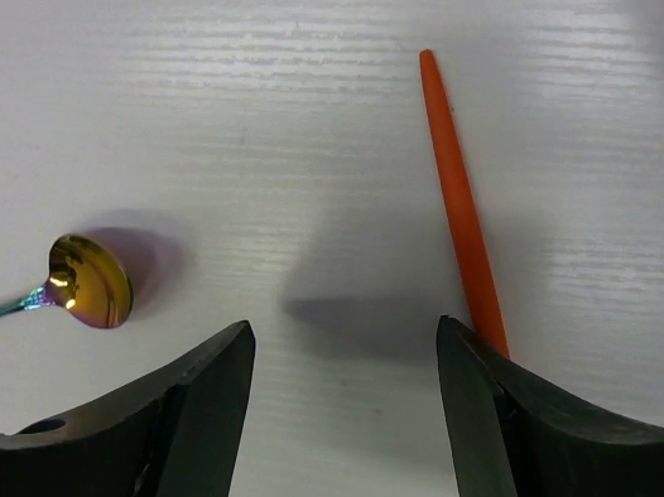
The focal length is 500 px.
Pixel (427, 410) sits 6.4 inches from the camera.
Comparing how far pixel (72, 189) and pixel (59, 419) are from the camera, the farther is pixel (72, 189).
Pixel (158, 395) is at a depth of 3.5 inches.
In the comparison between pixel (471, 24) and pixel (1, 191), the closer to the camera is pixel (471, 24).
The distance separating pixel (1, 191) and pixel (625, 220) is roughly 7.9 inches.
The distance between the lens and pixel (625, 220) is 5.1 inches.
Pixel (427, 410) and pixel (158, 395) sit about 3.9 inches from each other.
